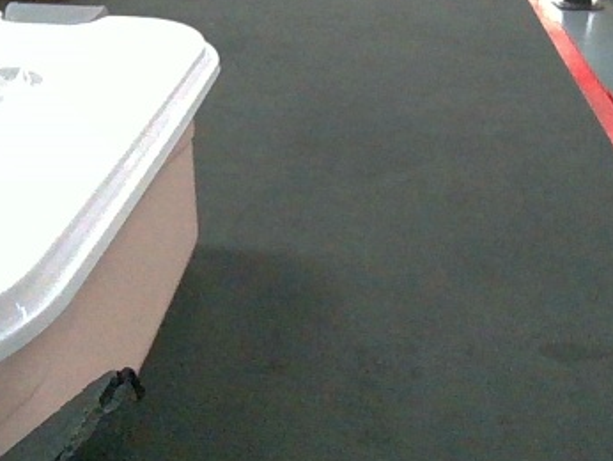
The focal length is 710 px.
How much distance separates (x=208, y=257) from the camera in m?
0.52

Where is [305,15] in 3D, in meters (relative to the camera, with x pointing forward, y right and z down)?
(1.089, -0.001, -0.330)

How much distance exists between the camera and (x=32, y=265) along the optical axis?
242 millimetres

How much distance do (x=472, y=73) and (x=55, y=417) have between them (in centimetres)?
83.0

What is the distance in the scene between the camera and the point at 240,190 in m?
0.61

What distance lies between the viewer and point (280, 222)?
0.56m

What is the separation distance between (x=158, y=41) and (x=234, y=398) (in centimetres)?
21.6

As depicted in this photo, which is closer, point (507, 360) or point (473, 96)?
point (507, 360)

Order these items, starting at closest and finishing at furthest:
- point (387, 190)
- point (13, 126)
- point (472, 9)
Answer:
point (13, 126) → point (387, 190) → point (472, 9)

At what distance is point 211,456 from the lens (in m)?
0.36

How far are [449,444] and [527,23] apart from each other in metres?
0.82

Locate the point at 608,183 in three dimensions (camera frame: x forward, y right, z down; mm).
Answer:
(609, 267, -41)

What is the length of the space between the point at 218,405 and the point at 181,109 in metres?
0.16

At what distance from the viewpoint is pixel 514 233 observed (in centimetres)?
54.0

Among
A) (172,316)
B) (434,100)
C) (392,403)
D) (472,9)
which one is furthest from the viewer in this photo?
(472,9)

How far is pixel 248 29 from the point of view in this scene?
3.374ft

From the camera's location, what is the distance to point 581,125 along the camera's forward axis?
2.379 feet

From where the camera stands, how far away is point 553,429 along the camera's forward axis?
0.37m

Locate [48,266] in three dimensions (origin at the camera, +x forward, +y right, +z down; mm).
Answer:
(251, -89, 13)

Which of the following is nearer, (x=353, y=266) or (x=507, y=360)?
(x=507, y=360)

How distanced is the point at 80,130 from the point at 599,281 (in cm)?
35.2

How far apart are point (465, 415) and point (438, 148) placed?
35.2cm

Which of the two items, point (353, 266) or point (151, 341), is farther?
point (353, 266)
